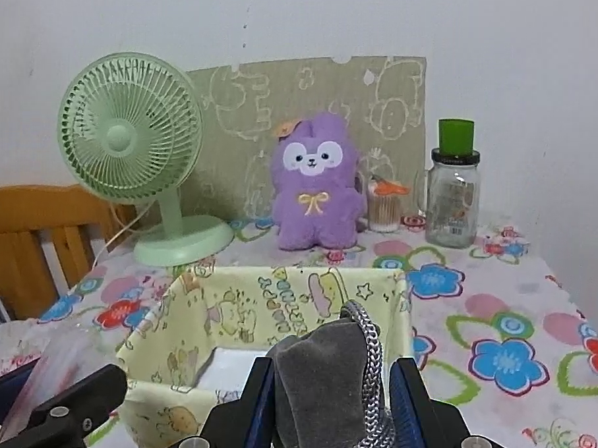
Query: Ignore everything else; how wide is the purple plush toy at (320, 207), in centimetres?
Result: 12.2
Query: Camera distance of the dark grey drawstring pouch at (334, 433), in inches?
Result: 3.9
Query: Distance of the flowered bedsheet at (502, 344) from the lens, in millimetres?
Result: 383
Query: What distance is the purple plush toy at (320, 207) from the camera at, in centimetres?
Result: 57.7
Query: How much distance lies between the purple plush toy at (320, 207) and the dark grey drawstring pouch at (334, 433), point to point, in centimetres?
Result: 49.6
